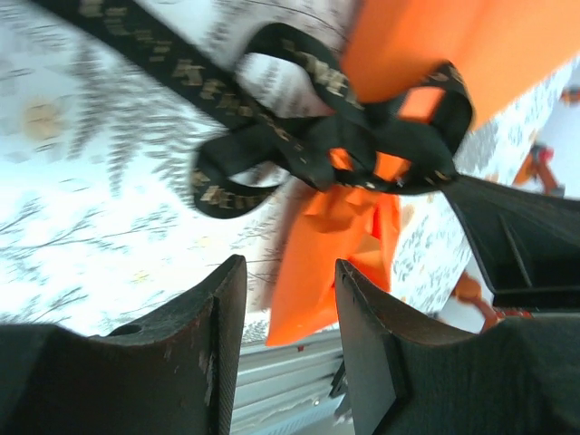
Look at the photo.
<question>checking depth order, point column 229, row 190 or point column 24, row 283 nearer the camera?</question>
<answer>point column 24, row 283</answer>
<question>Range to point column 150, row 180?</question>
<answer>18.2 cm</answer>
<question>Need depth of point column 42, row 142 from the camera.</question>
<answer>14.3 cm</answer>
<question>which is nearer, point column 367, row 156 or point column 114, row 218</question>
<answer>point column 114, row 218</answer>
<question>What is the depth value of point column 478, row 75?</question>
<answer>19.2 cm</answer>
